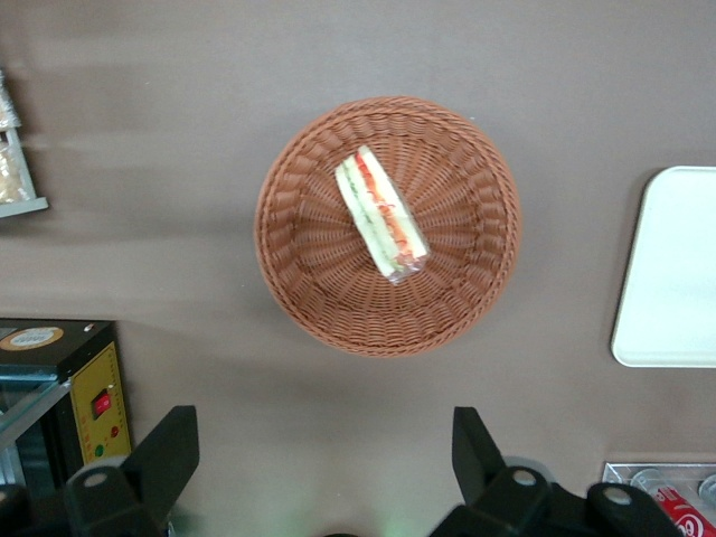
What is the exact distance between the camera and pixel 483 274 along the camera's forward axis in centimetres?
51.0

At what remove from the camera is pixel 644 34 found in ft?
1.55

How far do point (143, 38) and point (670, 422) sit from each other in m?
0.84

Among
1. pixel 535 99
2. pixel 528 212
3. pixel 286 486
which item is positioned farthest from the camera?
pixel 286 486

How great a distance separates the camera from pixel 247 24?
464mm

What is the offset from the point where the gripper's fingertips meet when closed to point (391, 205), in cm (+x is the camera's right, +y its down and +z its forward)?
(4.2, -12.0, 26.5)

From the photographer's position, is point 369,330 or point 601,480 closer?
point 369,330

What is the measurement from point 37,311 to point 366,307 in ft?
1.40

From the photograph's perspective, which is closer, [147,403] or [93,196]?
[93,196]

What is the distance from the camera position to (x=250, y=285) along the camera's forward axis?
0.55 metres

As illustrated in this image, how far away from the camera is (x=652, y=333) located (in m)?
0.58

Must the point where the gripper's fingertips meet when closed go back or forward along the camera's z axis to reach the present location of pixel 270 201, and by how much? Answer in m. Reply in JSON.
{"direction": "forward", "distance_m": 0.302}

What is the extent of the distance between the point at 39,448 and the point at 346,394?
0.35 meters

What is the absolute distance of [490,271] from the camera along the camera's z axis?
19.83 inches

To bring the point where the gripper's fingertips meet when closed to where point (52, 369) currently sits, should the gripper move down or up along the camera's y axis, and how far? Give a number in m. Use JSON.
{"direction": "down", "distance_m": 0.047}

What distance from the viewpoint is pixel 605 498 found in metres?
0.10

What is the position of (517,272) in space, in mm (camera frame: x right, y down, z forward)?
(199, -2, 553)

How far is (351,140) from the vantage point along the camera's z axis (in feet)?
1.59

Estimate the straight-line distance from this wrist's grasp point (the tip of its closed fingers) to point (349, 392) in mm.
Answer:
451

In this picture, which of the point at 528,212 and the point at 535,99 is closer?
the point at 535,99

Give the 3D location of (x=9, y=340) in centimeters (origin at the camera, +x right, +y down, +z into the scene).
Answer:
(-40.7, 7.7, 49.9)

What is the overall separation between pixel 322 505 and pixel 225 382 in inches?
9.83

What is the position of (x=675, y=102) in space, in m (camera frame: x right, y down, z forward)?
(0.359, -0.197, 0.494)

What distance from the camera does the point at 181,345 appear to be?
575 millimetres

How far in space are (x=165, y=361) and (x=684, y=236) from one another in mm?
690

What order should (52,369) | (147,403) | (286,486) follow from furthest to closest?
(286,486) > (147,403) > (52,369)

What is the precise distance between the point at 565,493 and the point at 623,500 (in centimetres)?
1.7
